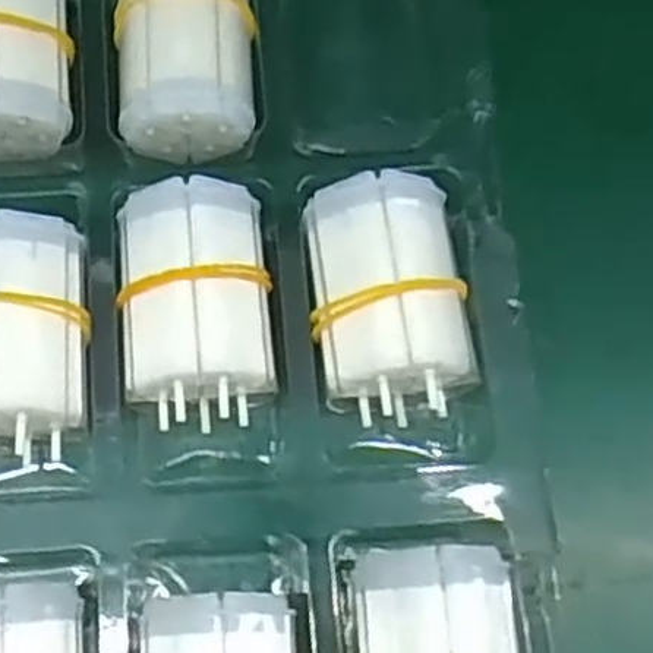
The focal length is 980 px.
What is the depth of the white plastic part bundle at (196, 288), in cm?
27.3
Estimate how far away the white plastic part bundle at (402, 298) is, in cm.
27.2
